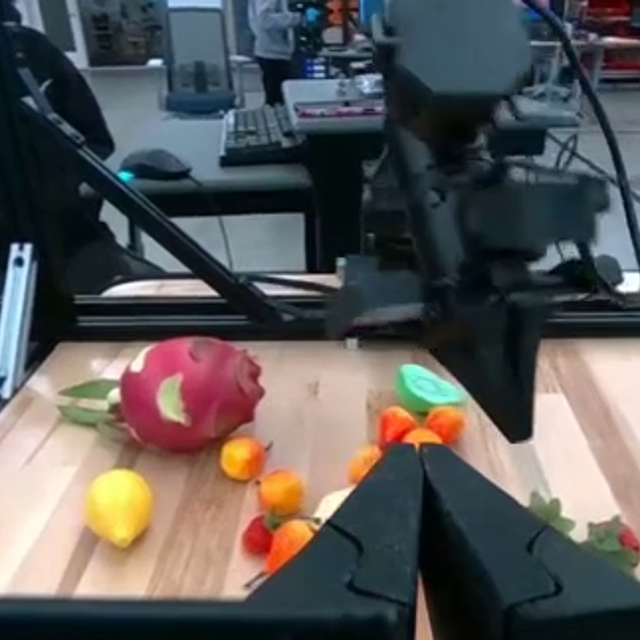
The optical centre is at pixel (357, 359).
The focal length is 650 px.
[request] Give me the signed offset of the yellow lemon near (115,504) from the camera along each of the axes x right, y down, z forward, in inches.
[reply] (-6.0, 3.6, 16.0)
